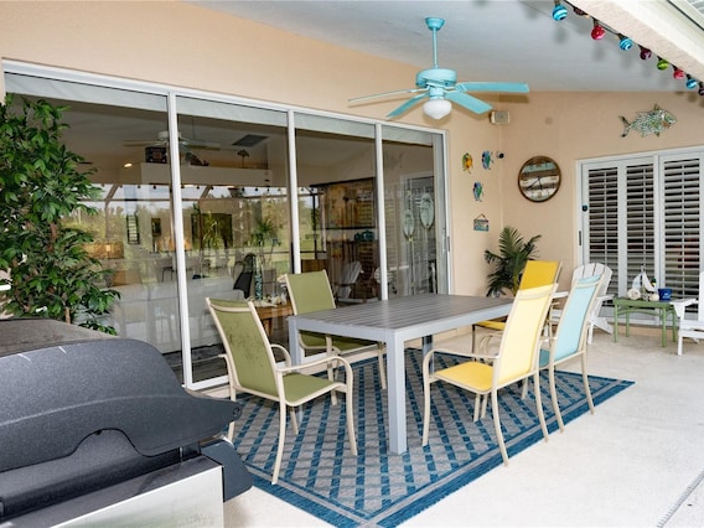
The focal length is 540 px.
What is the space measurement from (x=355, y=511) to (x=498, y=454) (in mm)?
1011

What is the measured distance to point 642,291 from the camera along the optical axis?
6.04 m

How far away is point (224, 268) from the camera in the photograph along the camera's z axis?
15.5 ft

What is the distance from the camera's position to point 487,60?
17.0 feet

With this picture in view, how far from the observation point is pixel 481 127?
709 centimetres

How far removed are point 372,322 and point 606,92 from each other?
4697 mm

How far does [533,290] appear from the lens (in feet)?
9.76

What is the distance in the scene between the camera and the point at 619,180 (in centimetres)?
654

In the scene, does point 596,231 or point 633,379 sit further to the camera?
point 596,231

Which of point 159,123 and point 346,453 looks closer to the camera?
point 346,453

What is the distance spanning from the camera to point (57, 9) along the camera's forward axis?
3.48 metres

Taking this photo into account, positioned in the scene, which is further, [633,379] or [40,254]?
[633,379]

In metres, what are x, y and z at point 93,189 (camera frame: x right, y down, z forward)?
(-1.47, -0.43, 3.10)

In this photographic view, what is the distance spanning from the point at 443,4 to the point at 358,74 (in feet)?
6.14

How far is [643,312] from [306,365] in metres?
4.69

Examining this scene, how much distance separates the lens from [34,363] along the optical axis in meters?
1.27

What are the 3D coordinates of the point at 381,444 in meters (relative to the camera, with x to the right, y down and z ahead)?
(0.18, 1.11, 3.34)

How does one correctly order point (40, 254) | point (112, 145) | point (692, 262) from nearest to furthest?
point (40, 254) < point (112, 145) < point (692, 262)

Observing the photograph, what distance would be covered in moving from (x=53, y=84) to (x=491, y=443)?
11.9 ft

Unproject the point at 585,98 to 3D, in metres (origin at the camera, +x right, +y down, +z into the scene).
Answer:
(2.84, -2.01, 6.62)

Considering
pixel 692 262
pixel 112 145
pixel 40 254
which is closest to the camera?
pixel 40 254

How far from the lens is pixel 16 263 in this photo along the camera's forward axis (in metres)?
2.99

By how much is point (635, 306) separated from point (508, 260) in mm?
1586
